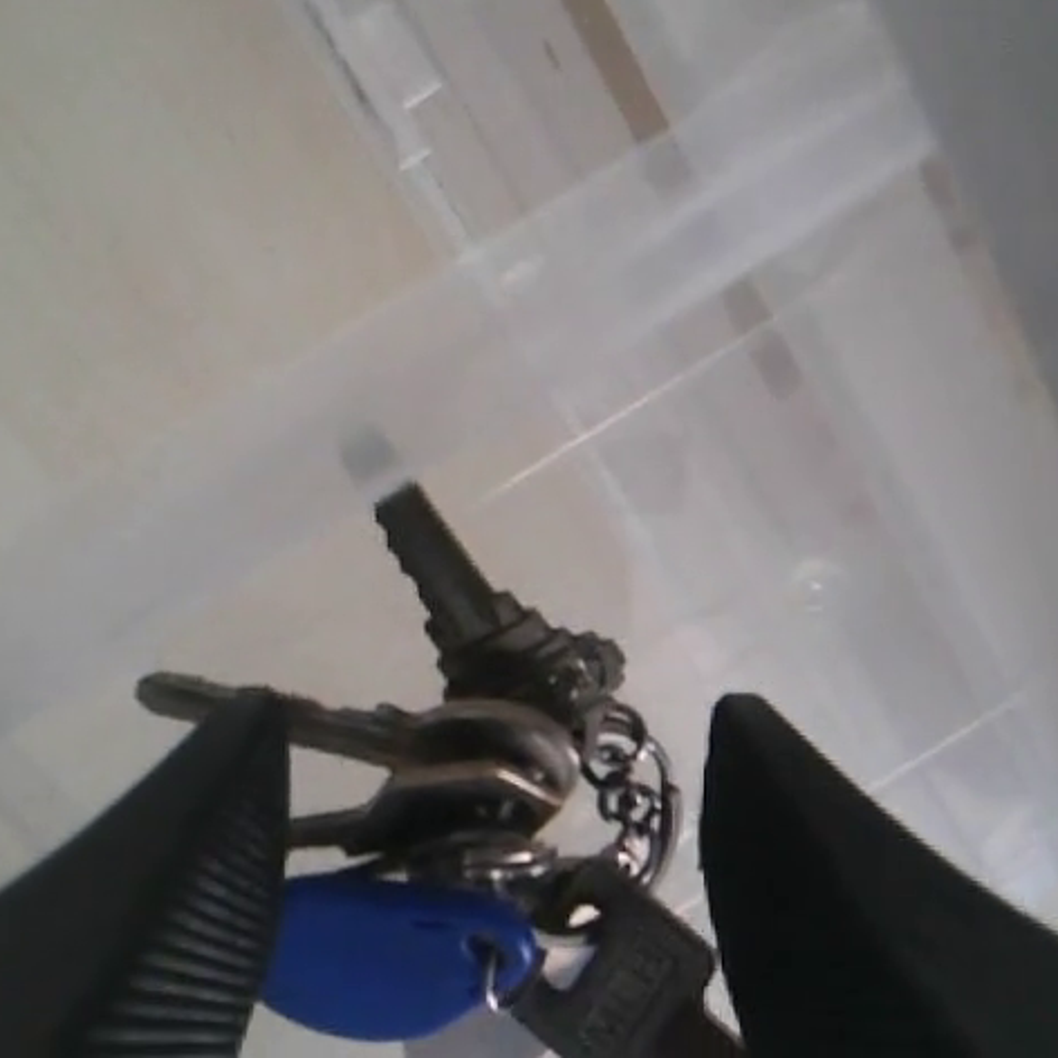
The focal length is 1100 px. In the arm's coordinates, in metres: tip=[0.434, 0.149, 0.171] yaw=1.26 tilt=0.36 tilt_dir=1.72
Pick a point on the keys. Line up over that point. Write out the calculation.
Keys: at (478, 756)
Going straight down, the gripper lands at: (469, 711)
Gap right in the image ~ 0.001 m
Gap up in the image ~ -0.006 m
Image right, in the arm's axes = (cos(yaw), sin(yaw)) = (cos(1.26), sin(1.26)) = (0.306, 0.952)
Image up, in the arm's axes = (-sin(yaw), cos(yaw)) = (-0.952, 0.306)
Move = gap right * image right + gap up * image up = 0.001 * (0.306, 0.952) + (-0.006) * (-0.952, 0.306) = (0.006, -0.001) m
Target = tip + move = (0.434, 0.149) + (0.006, -0.001) = (0.440, 0.148) m
Distance to move = sqrt(0.006**2 + (-0.001)**2) = 0.006 m
Already lined up (within 0.02 m)? 0.006 < 0.02, so yes
